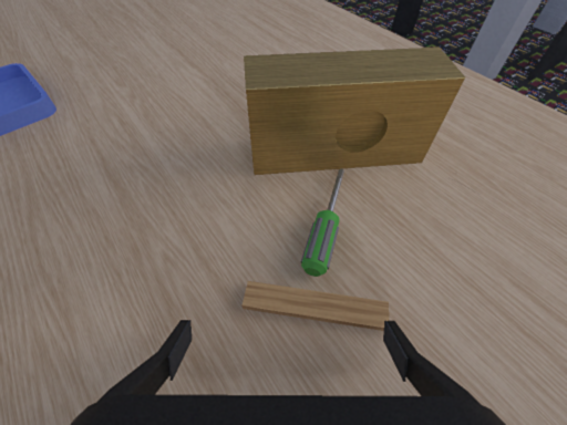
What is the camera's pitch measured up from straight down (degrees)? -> 37°.
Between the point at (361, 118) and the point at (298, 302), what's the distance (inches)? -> 5 inches.
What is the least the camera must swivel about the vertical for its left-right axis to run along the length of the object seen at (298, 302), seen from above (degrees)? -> 9°.
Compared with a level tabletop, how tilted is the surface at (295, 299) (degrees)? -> 0°.
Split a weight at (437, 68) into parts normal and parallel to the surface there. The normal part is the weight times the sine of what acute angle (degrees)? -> 90°.
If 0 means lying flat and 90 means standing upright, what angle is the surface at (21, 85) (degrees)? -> 0°.
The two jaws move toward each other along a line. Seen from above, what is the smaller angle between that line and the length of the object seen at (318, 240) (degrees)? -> 73°.
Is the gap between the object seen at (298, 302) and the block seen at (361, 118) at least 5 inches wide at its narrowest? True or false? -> False.
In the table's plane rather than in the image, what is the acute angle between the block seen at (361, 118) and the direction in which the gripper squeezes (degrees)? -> 7°.
